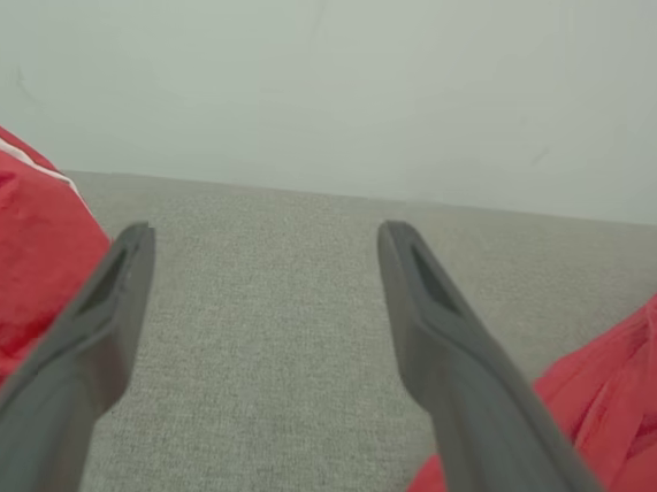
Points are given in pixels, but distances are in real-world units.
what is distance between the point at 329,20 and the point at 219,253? 33.0 cm
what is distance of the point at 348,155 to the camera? 64.0 cm
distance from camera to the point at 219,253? 35.7 cm
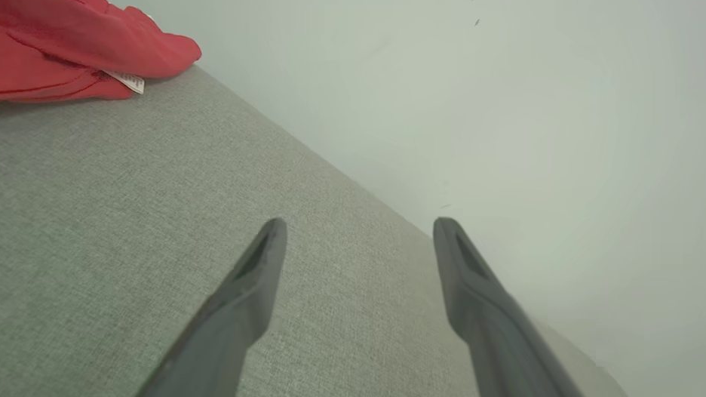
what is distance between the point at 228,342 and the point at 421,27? 56.4 cm
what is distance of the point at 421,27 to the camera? 54.3 cm
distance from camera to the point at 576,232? 68.5 cm
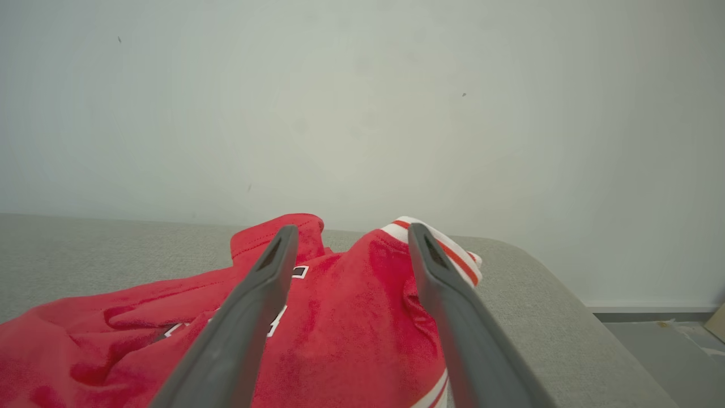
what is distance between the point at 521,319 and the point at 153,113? 64.3 cm
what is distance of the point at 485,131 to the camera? 50.9 cm
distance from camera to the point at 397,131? 50.6 cm
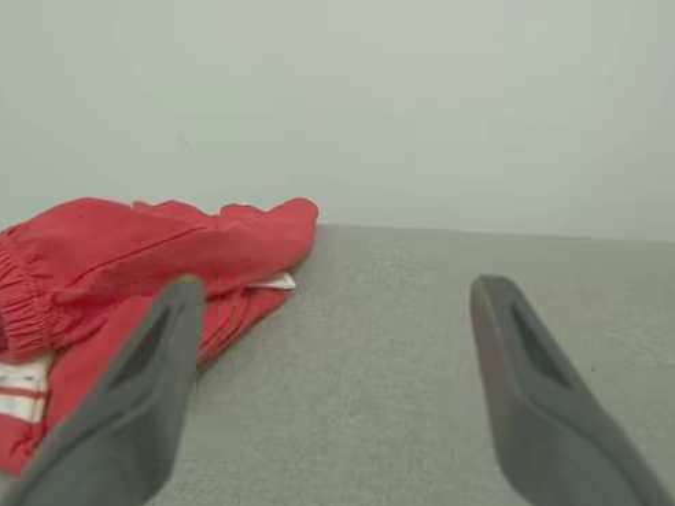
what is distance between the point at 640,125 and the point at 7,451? 59.9 cm
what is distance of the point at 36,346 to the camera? 30.5 cm
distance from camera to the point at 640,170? 65.4 cm
